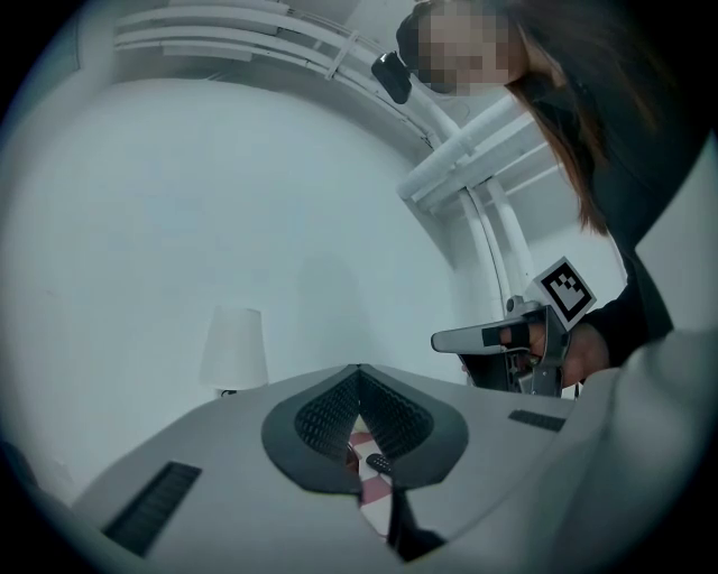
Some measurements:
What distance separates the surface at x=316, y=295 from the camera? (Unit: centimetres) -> 59.4 cm
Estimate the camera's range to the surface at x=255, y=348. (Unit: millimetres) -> 339 mm
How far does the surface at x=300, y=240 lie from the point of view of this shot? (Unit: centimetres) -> 61.1 cm
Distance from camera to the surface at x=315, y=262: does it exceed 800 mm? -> no
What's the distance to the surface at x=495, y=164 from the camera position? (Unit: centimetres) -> 70.4 cm
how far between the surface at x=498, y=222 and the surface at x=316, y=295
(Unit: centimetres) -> 112.4 cm
